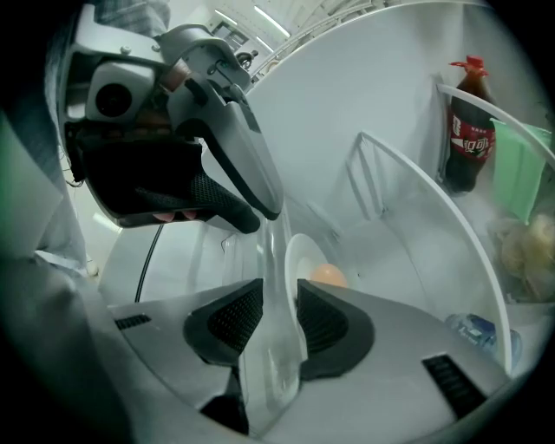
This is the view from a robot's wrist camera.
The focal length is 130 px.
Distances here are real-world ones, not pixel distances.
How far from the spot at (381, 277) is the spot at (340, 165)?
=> Somewhere around 29.4 centimeters.
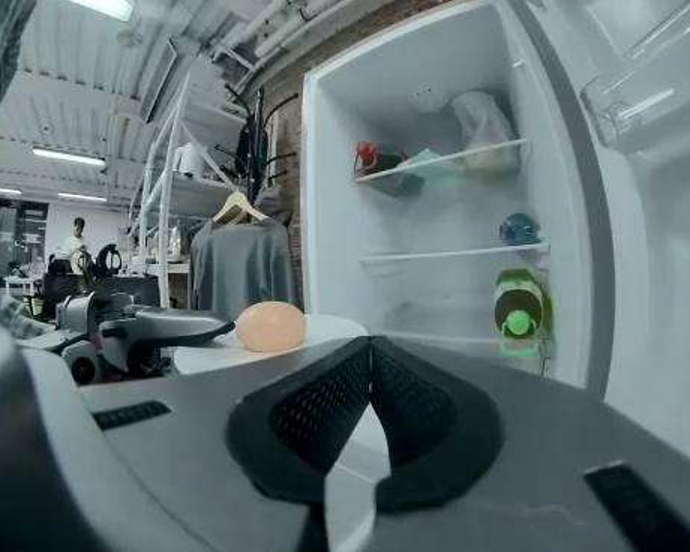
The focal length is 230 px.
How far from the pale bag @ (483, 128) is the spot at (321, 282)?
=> Somewhere around 50.4 centimeters.
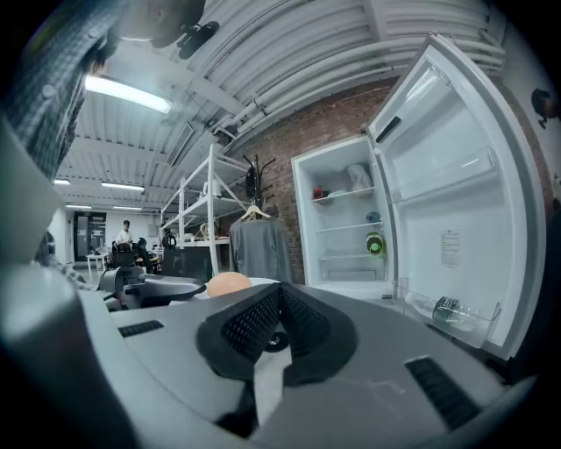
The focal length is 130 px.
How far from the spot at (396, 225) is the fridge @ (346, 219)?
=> Somewhere around 57.2 centimeters.
